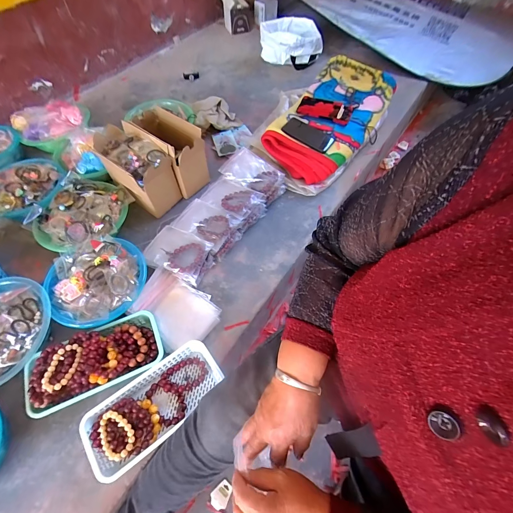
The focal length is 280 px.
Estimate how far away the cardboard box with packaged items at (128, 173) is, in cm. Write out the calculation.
Opposite edges: (106, 126), (175, 205)
Physical size ≈ 30.5 cm
Size in pixels = √((175 - 106)² + (205 - 126)²) = 105 px
Distance from the camera = focal length · physical size / size in pixels = 280 · 30.5 / 105 = 81.3 cm
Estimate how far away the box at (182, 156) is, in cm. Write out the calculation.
Opposite edges: (145, 111), (208, 183)
Physical size ≈ 29.3 cm
Size in pixels = √((208 - 145)² + (183 - 111)²) = 96 px
Distance from the camera = focal length · physical size / size in pixels = 280 · 29.3 / 96 = 85.5 cm
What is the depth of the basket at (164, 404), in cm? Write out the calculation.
Opposite edges: (87, 457), (214, 361)
Physical size ≈ 32.4 cm
Size in pixels = √((214 - 87)² + (457 - 361)²) = 159 px
Distance from the camera = focal length · physical size / size in pixels = 280 · 32.4 / 159 = 57.1 cm
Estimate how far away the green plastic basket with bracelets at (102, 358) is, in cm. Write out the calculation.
Opposite edges: (24, 392), (158, 331)
Physical size ≈ 30.8 cm
Size in pixels = √((158 - 24)² + (392 - 331)²) = 147 px
Distance from the camera = focal length · physical size / size in pixels = 280 · 30.8 / 147 = 58.7 cm
